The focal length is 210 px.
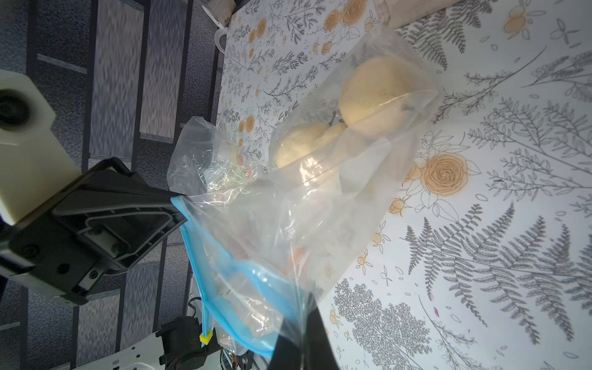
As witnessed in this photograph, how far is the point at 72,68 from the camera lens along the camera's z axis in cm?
45.4

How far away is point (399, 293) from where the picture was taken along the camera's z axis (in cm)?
23.5

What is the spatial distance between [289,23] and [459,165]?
1.261 ft

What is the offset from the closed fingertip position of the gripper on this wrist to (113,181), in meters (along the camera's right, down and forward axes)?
(-0.137, -0.054, 0.057)

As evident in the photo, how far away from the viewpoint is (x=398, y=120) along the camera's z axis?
7.99 inches

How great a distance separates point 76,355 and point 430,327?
2.868ft

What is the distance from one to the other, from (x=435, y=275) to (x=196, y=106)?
69.6cm

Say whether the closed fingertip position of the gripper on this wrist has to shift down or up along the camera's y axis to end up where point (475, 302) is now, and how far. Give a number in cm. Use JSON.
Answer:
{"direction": "down", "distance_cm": 4.8}

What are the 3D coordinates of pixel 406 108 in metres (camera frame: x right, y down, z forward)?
(0.103, -0.069, 0.199)

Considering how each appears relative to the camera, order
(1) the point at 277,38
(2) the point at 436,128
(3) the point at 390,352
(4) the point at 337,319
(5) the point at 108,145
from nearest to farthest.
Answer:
(2) the point at 436,128
(3) the point at 390,352
(4) the point at 337,319
(1) the point at 277,38
(5) the point at 108,145

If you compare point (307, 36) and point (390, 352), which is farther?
point (307, 36)

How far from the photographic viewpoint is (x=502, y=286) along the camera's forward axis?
176 mm

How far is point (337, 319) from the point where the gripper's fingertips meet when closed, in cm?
23.7

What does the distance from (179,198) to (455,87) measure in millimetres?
271

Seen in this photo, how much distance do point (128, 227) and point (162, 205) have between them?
0.043m

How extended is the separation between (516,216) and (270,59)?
453 millimetres

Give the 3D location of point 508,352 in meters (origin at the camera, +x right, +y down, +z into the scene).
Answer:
(0.175, 0.129, 0.172)

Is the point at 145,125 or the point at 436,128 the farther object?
the point at 145,125

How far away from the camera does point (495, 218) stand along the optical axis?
182 mm

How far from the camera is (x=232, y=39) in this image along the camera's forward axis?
1.916 ft

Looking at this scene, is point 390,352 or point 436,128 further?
point 390,352

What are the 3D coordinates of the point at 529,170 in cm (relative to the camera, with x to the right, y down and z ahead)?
(18.9, -1.2, 16.9)

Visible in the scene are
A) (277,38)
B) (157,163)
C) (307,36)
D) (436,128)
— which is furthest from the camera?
(157,163)

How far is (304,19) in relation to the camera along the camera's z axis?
371 mm

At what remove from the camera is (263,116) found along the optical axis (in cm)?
45.0

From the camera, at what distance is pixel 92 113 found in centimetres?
48.7

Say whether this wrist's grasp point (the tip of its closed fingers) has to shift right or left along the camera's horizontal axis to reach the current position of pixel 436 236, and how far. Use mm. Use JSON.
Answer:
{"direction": "right", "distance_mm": 140}
